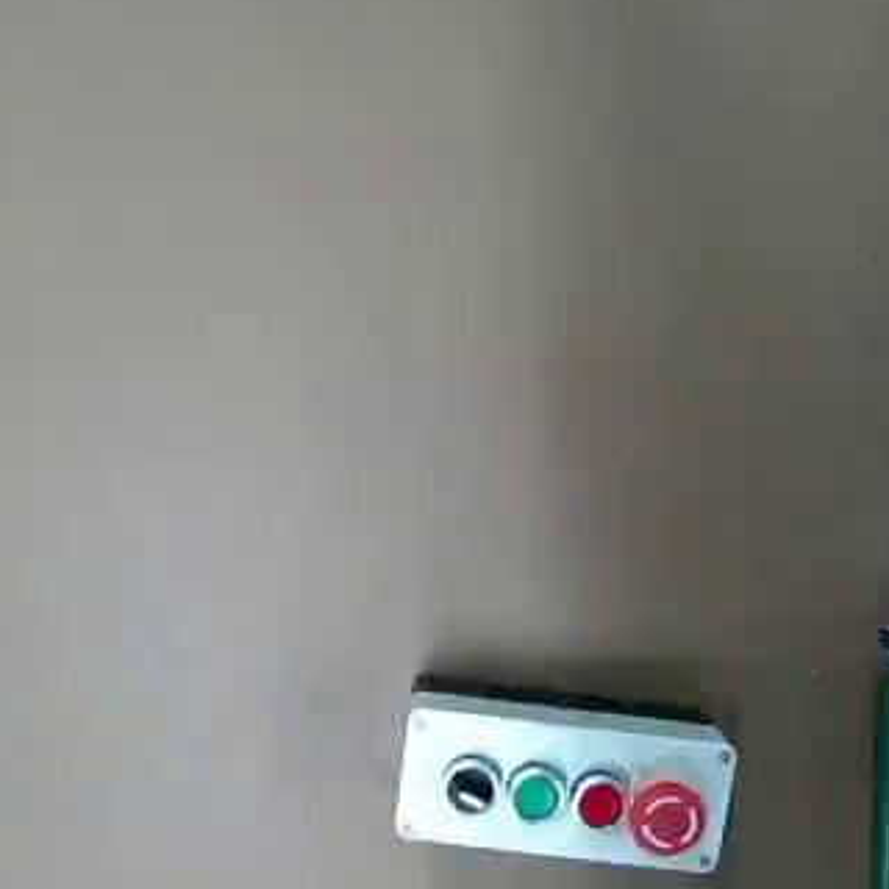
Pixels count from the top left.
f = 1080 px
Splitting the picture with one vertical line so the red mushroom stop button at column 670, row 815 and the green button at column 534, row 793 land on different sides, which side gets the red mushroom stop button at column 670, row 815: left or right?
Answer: right
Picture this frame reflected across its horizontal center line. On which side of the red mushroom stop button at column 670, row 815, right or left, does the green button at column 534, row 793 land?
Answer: left
